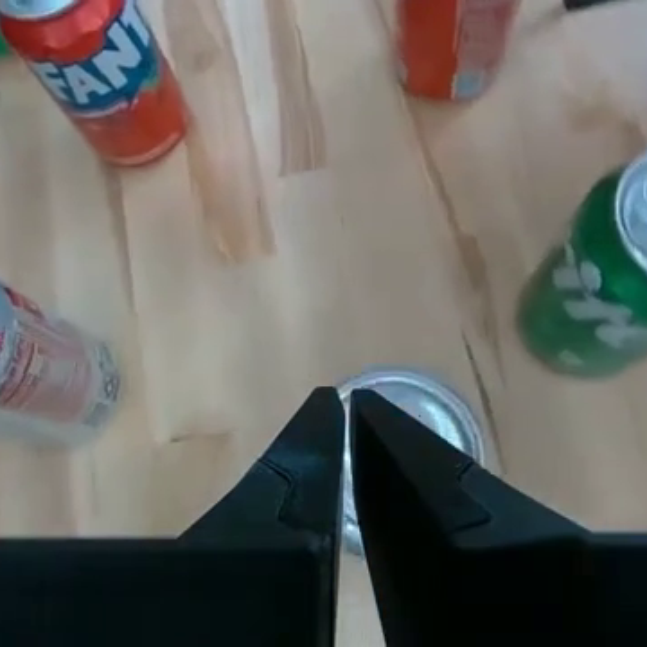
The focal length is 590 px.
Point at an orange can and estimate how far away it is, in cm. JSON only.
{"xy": [453, 29], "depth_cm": 29.2}
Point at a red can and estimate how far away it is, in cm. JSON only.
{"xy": [85, 44], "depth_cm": 26.8}
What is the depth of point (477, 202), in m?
0.332
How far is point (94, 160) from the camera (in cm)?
37.4
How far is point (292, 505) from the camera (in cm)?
6.4
